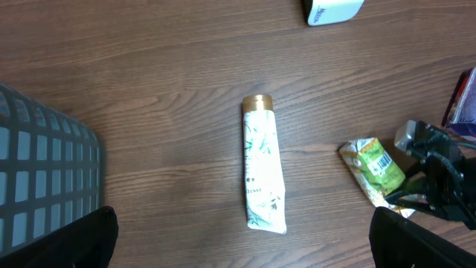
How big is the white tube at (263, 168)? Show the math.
Actual size: about 20.2 cm
Edge pixels: (261, 95), (266, 230)
Apparent size = sqrt((266 - 261)^2 + (230 - 95)^2) = 135 px
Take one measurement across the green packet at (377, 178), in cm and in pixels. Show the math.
Actual size: about 6.1 cm
Edge pixels: (363, 190), (397, 164)
Apparent size = sqrt((397 - 363)^2 + (190 - 164)^2) = 43 px
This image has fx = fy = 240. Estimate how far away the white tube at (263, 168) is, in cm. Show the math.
Depth = focal length * actual size / apparent size = 240 * 20.2 / 135 = 35.9 cm
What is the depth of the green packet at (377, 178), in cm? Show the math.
Depth = focal length * actual size / apparent size = 240 * 6.1 / 43 = 34.0 cm
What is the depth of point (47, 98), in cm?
40.6
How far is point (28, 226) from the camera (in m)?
0.214
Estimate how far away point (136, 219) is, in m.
0.385
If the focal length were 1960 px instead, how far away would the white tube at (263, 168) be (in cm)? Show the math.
Depth = focal length * actual size / apparent size = 1960 * 20.2 / 135 = 293.3 cm
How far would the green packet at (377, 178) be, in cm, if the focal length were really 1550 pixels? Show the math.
Depth = focal length * actual size / apparent size = 1550 * 6.1 / 43 = 219.9 cm
